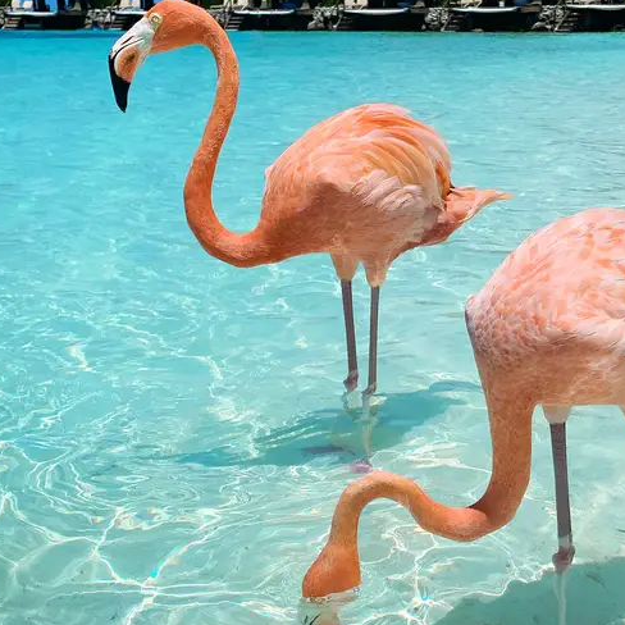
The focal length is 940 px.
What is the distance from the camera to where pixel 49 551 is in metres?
3.43

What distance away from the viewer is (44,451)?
416 centimetres

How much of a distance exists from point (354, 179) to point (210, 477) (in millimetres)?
1360

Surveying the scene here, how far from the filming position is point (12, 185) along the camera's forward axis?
9804mm

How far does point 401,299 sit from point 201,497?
2.56 metres

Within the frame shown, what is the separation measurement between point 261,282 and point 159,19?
3014 millimetres

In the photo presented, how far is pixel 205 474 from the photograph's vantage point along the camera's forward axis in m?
3.94

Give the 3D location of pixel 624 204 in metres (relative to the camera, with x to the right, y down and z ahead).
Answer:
(2.58, -0.90, 7.62)

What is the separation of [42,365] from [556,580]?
3.15m

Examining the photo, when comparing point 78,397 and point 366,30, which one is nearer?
point 78,397

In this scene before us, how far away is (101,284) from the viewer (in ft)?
21.1

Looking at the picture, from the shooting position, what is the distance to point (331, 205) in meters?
3.71

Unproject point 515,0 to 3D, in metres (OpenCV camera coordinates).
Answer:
(8.48, -13.03, 38.54)

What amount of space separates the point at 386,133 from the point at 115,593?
210 cm

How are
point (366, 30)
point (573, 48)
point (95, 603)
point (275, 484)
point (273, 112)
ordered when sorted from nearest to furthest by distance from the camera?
point (95, 603), point (275, 484), point (273, 112), point (573, 48), point (366, 30)

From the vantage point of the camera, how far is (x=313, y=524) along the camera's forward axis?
3.54 meters

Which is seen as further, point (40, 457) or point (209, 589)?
point (40, 457)

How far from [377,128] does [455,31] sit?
36.5 m

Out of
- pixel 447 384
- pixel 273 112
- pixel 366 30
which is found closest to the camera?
pixel 447 384

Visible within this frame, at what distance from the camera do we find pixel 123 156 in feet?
36.7

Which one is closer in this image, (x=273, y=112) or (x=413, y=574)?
(x=413, y=574)

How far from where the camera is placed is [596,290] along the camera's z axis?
2565 millimetres

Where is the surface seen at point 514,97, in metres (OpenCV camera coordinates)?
(3.32, -3.53, 15.22)
